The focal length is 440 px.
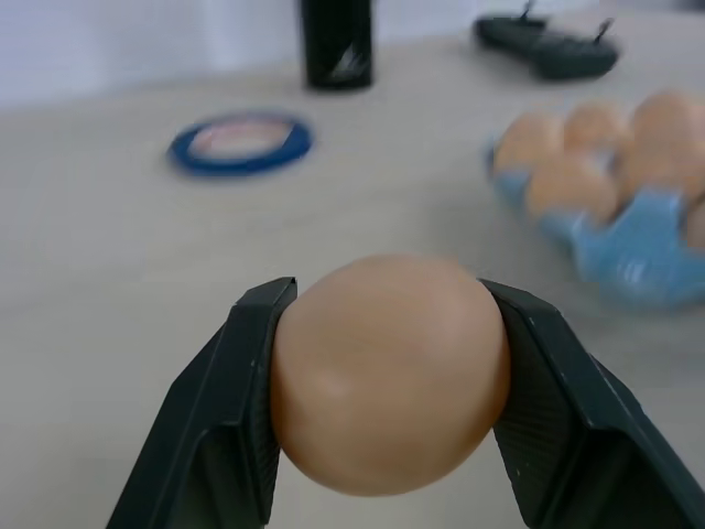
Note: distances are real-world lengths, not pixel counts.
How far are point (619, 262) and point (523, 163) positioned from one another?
71 millimetres

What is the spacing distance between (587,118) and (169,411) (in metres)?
0.25

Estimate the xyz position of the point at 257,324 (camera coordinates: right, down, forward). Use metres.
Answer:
(-0.016, 0.010, 0.072)

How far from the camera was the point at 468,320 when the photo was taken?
0.07m

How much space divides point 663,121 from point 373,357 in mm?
261

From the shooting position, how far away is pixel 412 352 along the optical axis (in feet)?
0.22

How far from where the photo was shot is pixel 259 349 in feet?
0.22

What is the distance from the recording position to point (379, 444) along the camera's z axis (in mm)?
65

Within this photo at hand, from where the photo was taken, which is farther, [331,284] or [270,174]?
[270,174]

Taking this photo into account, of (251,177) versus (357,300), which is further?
(251,177)

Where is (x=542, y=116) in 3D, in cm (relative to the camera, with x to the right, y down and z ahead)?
(10.2, -8.0, 23.1)

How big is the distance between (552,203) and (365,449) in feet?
0.55

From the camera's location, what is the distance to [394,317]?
2.80 inches

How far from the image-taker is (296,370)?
69 mm

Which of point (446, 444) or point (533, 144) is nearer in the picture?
point (446, 444)

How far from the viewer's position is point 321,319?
0.239 ft

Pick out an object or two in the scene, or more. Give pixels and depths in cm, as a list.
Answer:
- single tan egg [388,374]: 6.6 cm

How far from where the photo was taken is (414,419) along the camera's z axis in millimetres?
66
